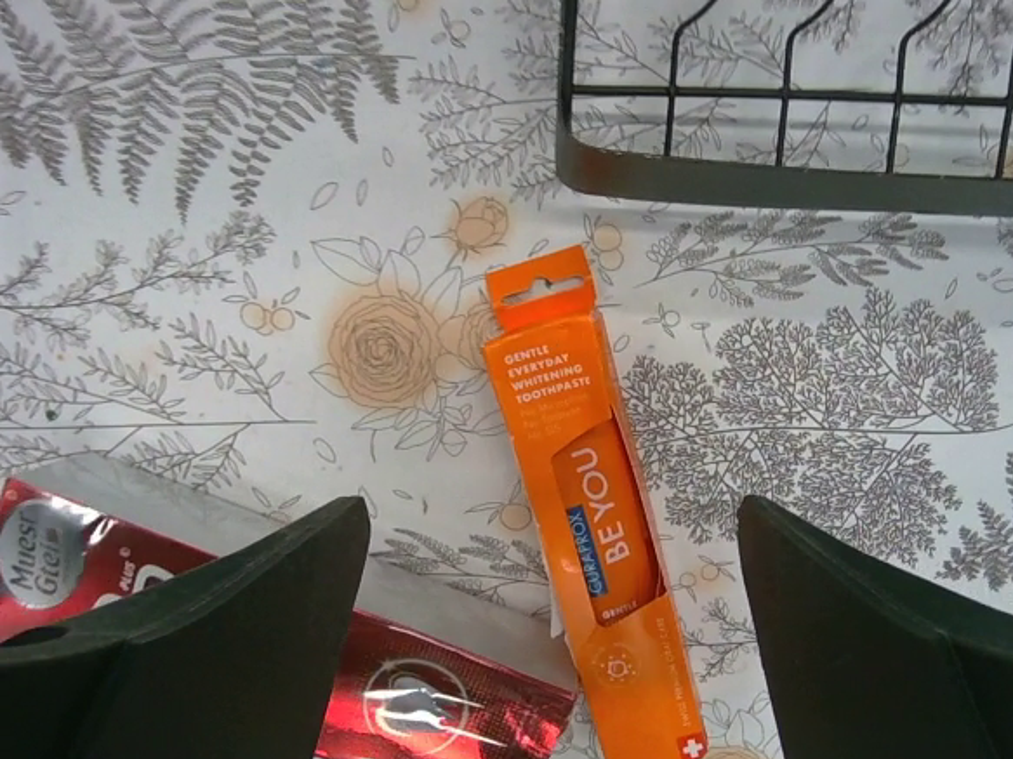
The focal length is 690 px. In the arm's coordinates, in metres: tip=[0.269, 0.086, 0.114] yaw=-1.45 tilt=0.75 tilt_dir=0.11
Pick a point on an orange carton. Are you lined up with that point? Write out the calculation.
Orange carton: at (553, 377)
Going straight down, the gripper lands at: (553, 454)
Error right in the image ≈ 0.000 m
Error up in the image ≈ 0.024 m
Image right, in the arm's axes = (cos(yaw), sin(yaw)) = (cos(-1.45), sin(-1.45)) = (0.121, -0.993)
Image up, in the arm's axes = (-sin(yaw), cos(yaw)) = (0.993, 0.121)
Move = error right × image right + error up × image up = 0.000 × (0.121, -0.993) + 0.024 × (0.993, 0.121) = (0.024, 0.003) m
Goal = tip + move = (0.269, 0.086) + (0.024, 0.003) = (0.293, 0.089) m
Distance to move = √(0.024² + 0.003²) = 0.024 m
Lined up (within 0.02 m)? 0.024 ≥ 0.02, so no
